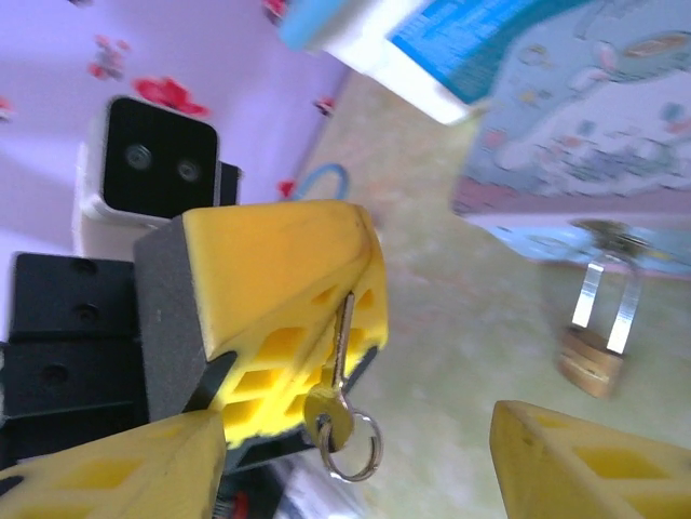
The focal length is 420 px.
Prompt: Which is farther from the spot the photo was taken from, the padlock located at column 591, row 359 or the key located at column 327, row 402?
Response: padlock

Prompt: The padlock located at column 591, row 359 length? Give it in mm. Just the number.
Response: 74

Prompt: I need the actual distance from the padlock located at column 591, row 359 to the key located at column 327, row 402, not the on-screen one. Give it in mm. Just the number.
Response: 168

